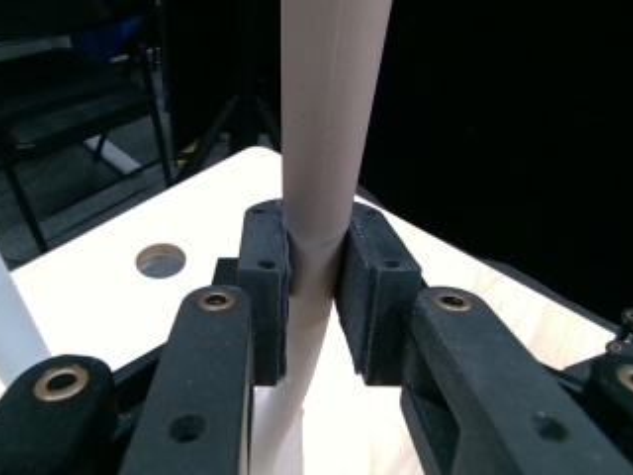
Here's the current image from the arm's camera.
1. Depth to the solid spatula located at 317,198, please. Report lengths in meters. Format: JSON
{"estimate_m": 0.087}
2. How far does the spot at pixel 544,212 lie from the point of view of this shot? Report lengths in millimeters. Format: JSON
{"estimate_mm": 1194}
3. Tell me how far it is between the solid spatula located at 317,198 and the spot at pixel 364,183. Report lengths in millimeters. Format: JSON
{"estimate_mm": 1495}
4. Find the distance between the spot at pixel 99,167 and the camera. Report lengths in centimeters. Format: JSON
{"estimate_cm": 153.1}
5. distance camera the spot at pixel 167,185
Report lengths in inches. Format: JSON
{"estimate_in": 53.8}
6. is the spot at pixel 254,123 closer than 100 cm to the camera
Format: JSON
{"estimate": false}
